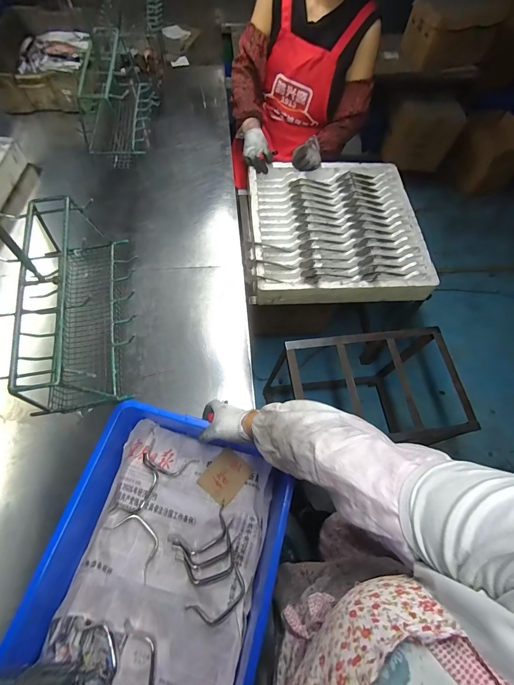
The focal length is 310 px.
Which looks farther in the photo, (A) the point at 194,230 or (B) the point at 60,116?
(B) the point at 60,116

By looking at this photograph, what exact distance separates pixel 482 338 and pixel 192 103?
75.91 inches

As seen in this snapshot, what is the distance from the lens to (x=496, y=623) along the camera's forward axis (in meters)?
0.18

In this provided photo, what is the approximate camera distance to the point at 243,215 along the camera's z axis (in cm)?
109.3

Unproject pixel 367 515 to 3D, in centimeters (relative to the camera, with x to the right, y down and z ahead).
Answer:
(10.9, 17.1, 30.8)

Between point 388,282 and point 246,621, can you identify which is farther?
point 388,282

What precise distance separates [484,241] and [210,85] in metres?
1.76

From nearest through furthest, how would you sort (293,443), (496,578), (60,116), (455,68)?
(496,578), (293,443), (60,116), (455,68)

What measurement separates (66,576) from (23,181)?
124.8 centimetres

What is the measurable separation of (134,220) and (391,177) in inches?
35.10

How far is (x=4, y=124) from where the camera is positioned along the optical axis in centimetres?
128.2

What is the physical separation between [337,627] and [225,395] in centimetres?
58.9

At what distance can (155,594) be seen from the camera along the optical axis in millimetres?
571

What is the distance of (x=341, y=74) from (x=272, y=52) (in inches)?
9.32

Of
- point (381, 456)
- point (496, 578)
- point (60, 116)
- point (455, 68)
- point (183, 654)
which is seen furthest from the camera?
point (455, 68)

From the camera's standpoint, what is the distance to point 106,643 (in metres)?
0.55

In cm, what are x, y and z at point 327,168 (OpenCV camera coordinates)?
(25.0, -61.8, 110.8)

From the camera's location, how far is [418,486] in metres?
0.27

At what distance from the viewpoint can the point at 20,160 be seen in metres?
1.09

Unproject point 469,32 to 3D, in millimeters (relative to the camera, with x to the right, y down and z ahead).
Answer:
(967, -1415, 1425)

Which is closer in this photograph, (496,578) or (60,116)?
(496,578)

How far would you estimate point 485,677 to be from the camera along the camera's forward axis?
172 millimetres

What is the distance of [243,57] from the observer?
1.04 m
